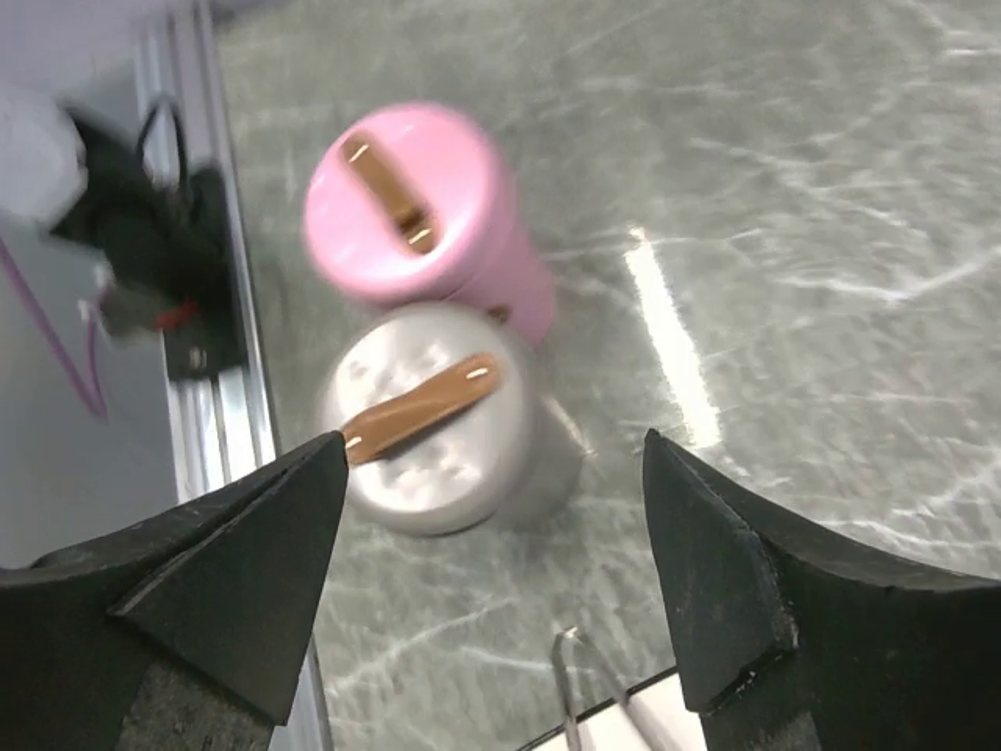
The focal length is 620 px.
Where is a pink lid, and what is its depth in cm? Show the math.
Location: (440, 155)
Edge pixels: (331, 281), (480, 132)
Size in the image = sqrt((480 - 331)**2 + (281 - 132)**2) = 211 px
Physical size ~ 10.4 cm
Depth = focal length * physical size / size in the image = 620 * 10.4 / 211 = 30.6 cm
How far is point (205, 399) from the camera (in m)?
0.496
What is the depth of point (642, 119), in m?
0.462
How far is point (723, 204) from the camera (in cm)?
43.1
